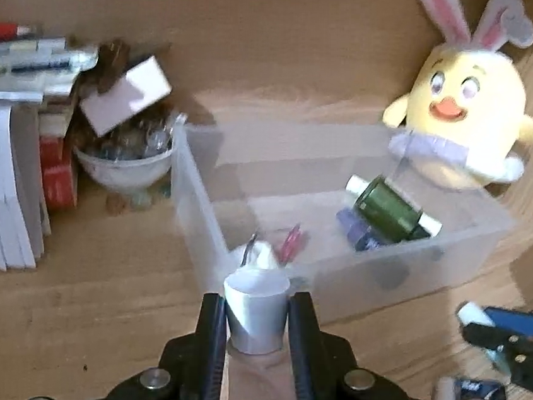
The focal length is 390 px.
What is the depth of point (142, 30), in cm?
33.3
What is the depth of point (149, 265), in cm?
28.9
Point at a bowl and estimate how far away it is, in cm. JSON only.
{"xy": [124, 169], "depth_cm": 30.2}
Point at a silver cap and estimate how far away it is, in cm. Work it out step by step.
Location: (257, 319)
Edges: (249, 354), (259, 268)
Span in the image = √((259 - 249)² + (354 - 268)²) = 87 px
Physical span ≈ 2.9 cm
Depth = focal length × physical span / span in the image = 390 × 2.9 / 87 = 13.0 cm
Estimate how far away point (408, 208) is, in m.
0.333
